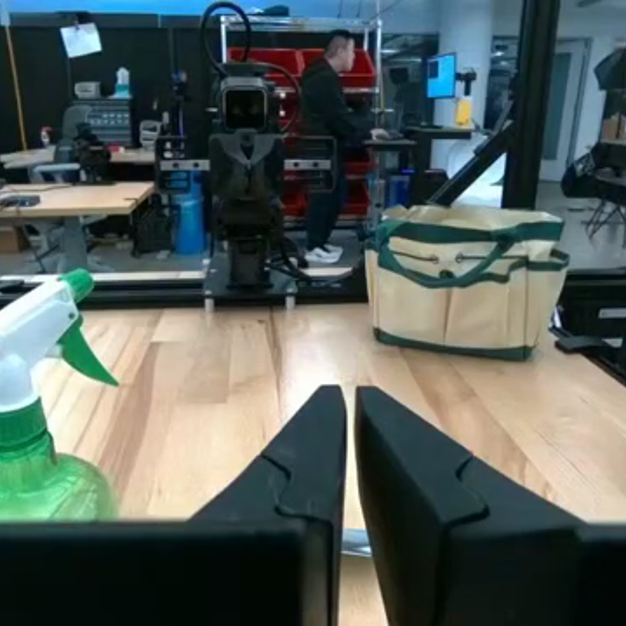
Input: Which way, right or left, should the bottle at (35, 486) be shifted to be centred horizontally in the image?
Output: right
Input: to bring the bag at (463, 263) to the green nozzle cap at (7, 428), closer to camera or farther from camera?
Output: closer
Input: Does the bag at (463, 263) have a width above 0.1 metres?
Output: yep
Input: Moving the bag at (463, 263) horizontally to reach the green nozzle cap at (7, 428): right or left?
Output: left
Input: compared to the bottle, is the bag at (463, 263) farther from or closer to the camera?
Output: farther
Input: If the robot picked up the bag at (463, 263), which way would it have to carry it in the image to reach the green nozzle cap at (7, 428), down or up?
Output: down
